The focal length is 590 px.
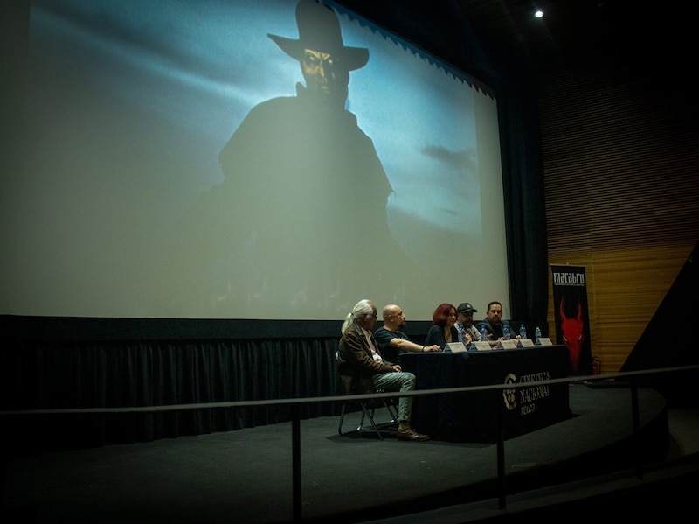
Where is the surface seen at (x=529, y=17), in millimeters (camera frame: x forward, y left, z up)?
(7512, -2267, 3078)

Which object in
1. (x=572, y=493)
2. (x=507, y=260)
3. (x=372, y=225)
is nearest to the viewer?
(x=572, y=493)

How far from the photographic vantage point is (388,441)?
373 cm

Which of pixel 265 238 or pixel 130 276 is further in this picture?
pixel 265 238

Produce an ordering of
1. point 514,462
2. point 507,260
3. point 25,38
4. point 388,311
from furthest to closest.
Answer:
point 507,260
point 388,311
point 25,38
point 514,462

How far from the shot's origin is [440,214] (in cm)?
671

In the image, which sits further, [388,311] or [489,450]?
[388,311]

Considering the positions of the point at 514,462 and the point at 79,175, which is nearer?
the point at 514,462

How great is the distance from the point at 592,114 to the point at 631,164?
0.91m

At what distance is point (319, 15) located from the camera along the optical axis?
217 inches

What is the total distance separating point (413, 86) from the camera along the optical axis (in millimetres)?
6605

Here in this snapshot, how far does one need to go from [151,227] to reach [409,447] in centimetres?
224

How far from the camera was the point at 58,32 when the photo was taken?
12.3 ft

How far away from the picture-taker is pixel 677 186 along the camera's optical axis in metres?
7.57

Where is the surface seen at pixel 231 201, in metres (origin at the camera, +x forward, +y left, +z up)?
(4.61, 0.91, 0.47)

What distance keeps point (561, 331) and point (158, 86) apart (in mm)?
5321

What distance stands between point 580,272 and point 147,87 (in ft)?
18.0

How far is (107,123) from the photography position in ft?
12.9

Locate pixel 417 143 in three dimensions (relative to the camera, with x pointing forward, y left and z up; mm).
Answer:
(6496, -739, 1288)

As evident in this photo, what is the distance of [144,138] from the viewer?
412 centimetres

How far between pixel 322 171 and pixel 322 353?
1.65m

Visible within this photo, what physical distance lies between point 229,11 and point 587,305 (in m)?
5.41

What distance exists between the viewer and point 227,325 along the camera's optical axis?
176 inches
